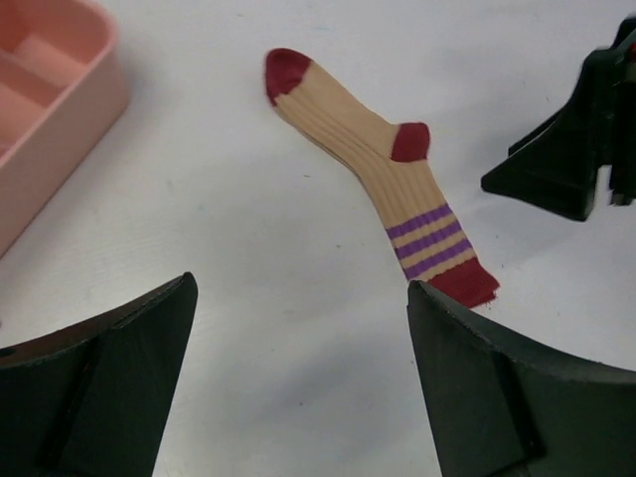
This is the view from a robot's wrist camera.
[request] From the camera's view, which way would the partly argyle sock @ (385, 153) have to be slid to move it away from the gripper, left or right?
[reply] Right.
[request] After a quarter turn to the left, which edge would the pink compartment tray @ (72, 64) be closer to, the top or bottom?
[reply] Bottom.
